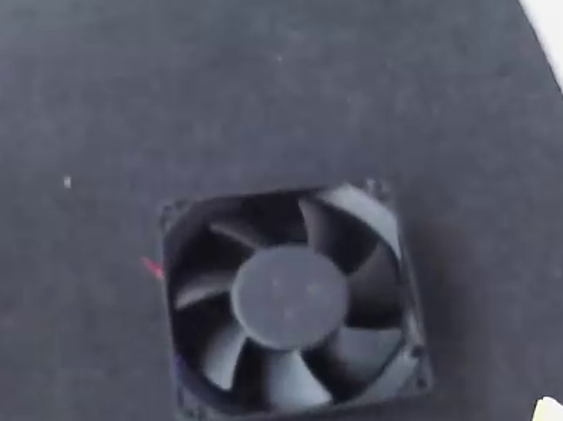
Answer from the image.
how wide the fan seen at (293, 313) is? 9.2 centimetres
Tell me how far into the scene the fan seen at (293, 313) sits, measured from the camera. 28.9 centimetres
